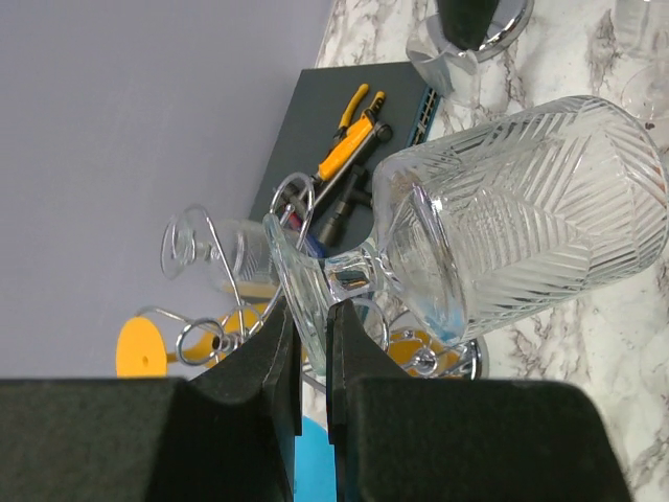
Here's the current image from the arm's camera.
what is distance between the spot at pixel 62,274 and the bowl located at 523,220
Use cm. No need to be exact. Roughly 63 centimetres
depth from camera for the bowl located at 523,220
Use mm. Roughly 113 millimetres
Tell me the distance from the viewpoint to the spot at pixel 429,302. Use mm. Roughly 127 millimetres
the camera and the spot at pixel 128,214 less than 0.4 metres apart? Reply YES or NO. NO
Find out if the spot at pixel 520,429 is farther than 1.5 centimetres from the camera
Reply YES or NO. YES
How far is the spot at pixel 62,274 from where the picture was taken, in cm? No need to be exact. Roughly 56 centimetres
